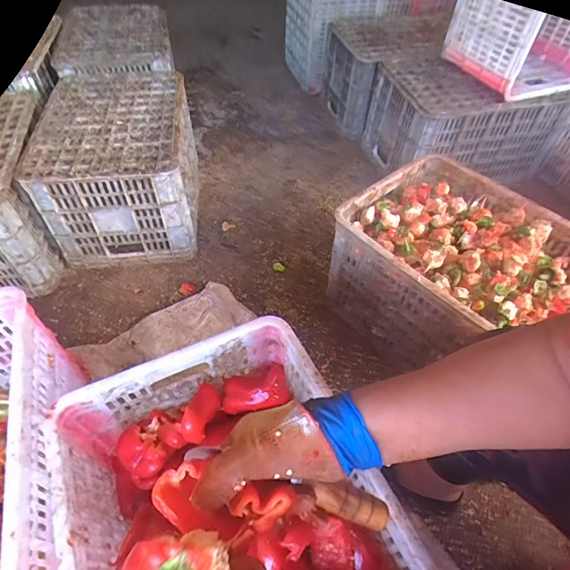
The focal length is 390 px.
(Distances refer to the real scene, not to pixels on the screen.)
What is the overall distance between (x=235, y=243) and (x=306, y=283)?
0.781ft

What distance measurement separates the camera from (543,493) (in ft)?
1.26

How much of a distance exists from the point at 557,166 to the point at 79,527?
1.57 metres

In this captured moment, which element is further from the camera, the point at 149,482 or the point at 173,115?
the point at 173,115

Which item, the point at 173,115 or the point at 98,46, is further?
the point at 98,46

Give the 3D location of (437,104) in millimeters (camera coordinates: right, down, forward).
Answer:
(418, -494, 1081)

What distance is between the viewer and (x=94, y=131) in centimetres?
94.7

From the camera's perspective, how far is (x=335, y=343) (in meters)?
0.93

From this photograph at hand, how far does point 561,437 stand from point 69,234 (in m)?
1.02

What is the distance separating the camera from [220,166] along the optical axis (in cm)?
131.9

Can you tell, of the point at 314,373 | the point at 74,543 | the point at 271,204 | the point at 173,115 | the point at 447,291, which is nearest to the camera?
the point at 74,543

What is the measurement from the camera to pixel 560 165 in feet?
4.24

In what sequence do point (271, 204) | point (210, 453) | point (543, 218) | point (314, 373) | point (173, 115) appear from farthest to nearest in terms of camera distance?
point (271, 204)
point (173, 115)
point (543, 218)
point (314, 373)
point (210, 453)

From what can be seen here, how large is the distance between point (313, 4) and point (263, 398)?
1309mm

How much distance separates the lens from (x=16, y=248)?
881 millimetres

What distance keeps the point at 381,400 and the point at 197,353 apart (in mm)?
339

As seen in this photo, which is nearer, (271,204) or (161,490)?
(161,490)

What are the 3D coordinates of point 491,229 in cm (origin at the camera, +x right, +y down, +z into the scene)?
(41.8, -11.2, 79.7)

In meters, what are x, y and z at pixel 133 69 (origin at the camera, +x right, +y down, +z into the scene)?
(-0.439, -0.624, 1.145)

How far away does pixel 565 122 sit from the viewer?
122.1cm

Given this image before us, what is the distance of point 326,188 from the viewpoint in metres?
1.26

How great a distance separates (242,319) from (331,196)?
21.07 inches

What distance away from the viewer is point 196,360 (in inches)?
23.38
